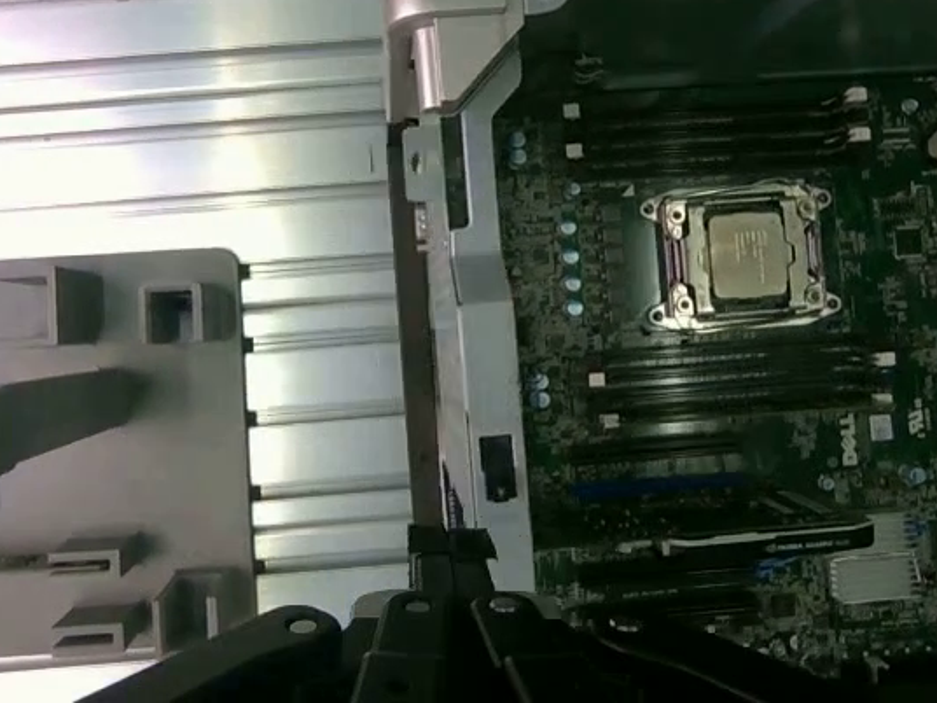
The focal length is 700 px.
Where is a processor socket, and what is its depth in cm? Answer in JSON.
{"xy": [740, 247], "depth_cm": 35.5}
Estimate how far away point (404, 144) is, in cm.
22.3
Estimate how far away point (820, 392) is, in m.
0.358
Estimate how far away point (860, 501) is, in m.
0.359
